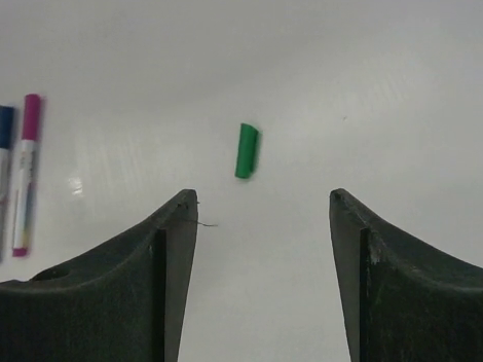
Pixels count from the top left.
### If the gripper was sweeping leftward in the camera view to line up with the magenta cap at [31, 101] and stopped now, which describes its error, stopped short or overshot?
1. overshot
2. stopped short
2

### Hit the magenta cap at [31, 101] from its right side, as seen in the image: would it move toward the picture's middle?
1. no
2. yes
1

